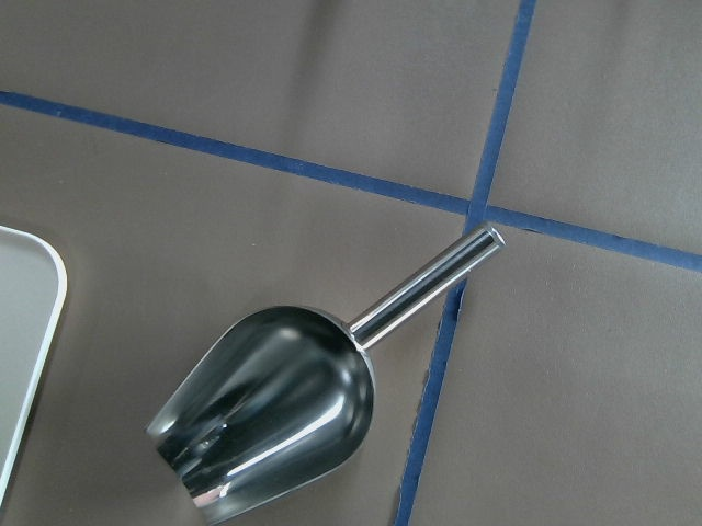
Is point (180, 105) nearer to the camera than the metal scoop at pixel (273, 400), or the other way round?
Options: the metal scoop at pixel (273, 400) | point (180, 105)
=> the metal scoop at pixel (273, 400)
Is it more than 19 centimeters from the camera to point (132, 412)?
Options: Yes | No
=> Yes
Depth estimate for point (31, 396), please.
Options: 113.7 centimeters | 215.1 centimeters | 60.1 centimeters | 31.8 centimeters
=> 31.8 centimeters
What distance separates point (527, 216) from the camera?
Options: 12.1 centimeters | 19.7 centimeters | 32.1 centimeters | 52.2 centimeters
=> 32.1 centimeters
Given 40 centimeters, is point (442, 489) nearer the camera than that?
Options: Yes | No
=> Yes
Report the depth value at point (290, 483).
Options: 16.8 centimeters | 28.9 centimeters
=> 28.9 centimeters
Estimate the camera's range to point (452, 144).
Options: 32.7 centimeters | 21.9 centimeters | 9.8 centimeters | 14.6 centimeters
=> 32.7 centimeters
